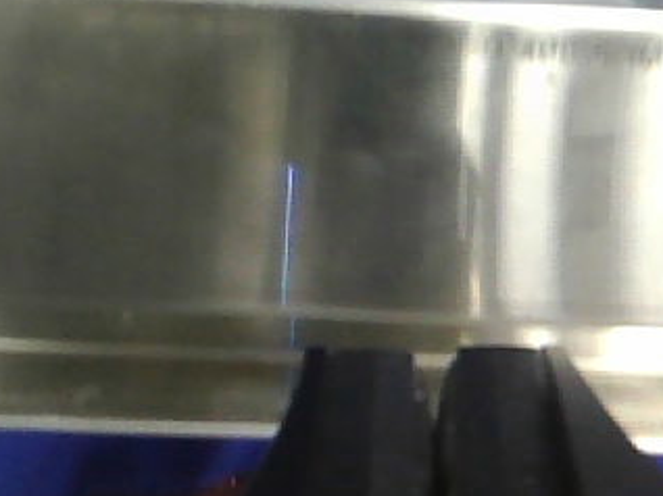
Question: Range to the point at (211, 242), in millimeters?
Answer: 219 millimeters

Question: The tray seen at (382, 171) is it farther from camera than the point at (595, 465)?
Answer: yes

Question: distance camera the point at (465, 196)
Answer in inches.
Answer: 8.4 inches

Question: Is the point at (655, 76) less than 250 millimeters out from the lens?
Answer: yes

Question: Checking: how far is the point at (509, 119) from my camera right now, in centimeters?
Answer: 20.5 centimeters

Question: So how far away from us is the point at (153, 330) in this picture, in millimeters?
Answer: 231 millimeters

